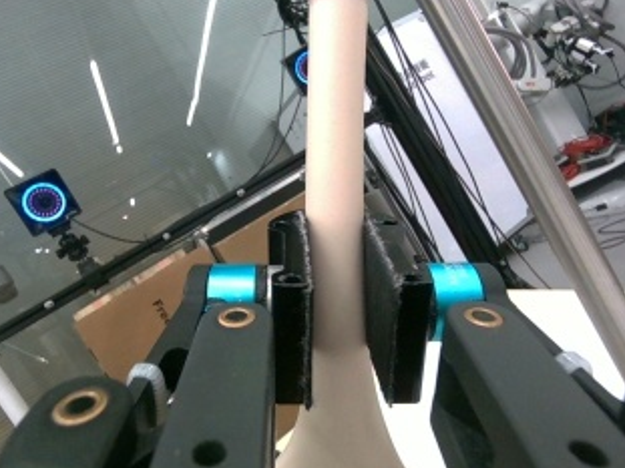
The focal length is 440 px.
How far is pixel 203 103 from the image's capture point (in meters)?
2.938

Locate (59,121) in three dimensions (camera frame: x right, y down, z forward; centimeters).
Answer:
(-158.9, -70.7, 263.7)

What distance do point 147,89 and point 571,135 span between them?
275.8 centimetres

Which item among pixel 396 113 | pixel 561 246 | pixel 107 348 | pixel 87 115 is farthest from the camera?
pixel 87 115

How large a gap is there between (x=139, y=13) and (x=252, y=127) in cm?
104.8

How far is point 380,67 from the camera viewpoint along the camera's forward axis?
141.5 cm

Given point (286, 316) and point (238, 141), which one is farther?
point (238, 141)

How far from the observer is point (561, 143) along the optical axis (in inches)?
111.72

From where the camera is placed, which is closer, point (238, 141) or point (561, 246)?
point (561, 246)

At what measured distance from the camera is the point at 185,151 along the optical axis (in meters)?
2.889

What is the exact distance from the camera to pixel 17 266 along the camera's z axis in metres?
2.533

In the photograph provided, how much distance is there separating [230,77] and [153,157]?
2.541ft

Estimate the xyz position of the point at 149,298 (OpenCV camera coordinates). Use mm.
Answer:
(-707, 279, 1856)

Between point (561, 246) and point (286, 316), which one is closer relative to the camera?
point (286, 316)

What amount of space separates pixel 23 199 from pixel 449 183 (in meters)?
1.225

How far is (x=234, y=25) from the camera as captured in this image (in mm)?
3019

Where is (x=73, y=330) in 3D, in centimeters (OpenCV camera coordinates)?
(-145.4, 58.7, 256.8)

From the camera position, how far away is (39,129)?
259.9 centimetres

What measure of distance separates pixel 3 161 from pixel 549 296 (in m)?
2.984

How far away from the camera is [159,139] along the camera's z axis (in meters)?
2.834

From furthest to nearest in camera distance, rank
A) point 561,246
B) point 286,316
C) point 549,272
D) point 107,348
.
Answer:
1. point 549,272
2. point 107,348
3. point 561,246
4. point 286,316

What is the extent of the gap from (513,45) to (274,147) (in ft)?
5.442

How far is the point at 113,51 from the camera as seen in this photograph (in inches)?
108.58
